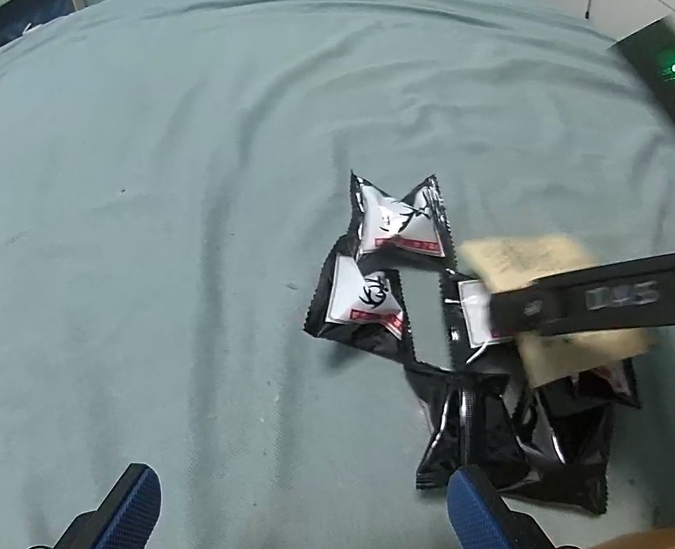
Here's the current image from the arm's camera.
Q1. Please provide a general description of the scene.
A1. Several small, glossy wrapped packets are grouped on a wrinkled fabric surface, to the right of the centre. A dark, bar-shaped device extends in from the right, overlapping a pale, blurred item above some of the packets. The left side of the fabric is largely empty.

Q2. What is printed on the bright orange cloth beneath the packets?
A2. The cloth is greyish green, not orange, and appears plain.

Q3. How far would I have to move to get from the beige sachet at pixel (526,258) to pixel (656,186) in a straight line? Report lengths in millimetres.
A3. My estimate is 229 mm.

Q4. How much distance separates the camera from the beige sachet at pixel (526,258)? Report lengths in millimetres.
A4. I'd say 212 mm.

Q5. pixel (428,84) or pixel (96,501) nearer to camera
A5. The closer one is pixel (96,501).

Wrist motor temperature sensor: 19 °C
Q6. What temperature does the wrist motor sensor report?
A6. 19 °C

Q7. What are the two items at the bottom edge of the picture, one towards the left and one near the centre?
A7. Gripper fingertips

